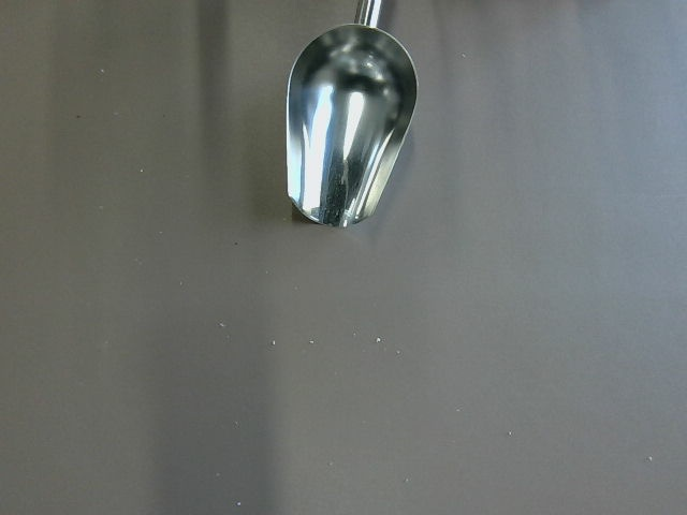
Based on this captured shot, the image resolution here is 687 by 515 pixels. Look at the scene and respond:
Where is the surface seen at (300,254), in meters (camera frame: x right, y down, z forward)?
(-0.035, -0.001, 0.391)

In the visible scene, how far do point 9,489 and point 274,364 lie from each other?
0.707 feet

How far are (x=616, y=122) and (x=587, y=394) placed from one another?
221 millimetres

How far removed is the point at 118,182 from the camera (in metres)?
0.40

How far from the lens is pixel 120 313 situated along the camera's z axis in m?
0.38

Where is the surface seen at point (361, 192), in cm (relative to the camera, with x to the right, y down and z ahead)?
(1.2, -4.8, 37.8)

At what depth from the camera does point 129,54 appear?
1.346 ft

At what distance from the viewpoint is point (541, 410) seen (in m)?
0.38

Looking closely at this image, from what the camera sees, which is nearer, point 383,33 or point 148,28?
point 383,33

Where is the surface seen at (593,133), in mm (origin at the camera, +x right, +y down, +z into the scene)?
(203, -100, 406)

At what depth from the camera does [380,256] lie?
0.39 metres

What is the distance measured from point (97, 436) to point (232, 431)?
10.1cm

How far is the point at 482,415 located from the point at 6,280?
0.38 m

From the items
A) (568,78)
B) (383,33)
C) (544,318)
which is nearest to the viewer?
(383,33)

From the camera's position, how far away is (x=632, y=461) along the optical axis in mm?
374

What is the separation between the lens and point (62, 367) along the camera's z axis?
1.238 feet

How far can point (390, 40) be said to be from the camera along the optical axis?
36.2 cm

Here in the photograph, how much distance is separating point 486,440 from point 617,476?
0.335 ft

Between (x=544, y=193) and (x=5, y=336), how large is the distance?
1.431 ft

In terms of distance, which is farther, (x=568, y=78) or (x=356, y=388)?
(x=568, y=78)

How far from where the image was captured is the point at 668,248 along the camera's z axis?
15.55 inches

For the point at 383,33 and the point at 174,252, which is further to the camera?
the point at 174,252

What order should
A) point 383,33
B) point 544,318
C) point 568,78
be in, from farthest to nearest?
point 568,78 → point 544,318 → point 383,33
